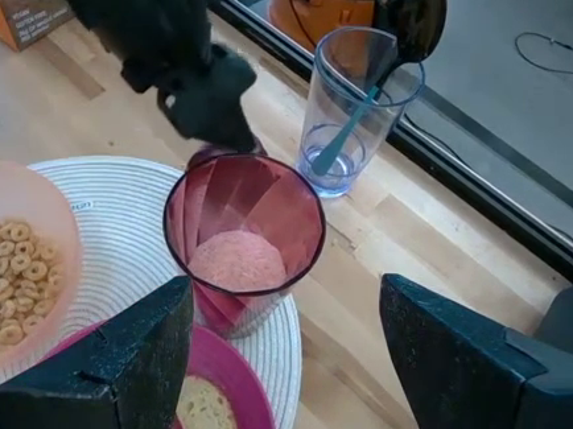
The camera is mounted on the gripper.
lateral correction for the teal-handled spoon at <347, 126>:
right
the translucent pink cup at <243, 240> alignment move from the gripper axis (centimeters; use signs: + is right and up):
[-1.7, -7.0]
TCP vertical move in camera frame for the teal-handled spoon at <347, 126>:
up
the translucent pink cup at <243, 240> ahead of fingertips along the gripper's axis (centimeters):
21.0
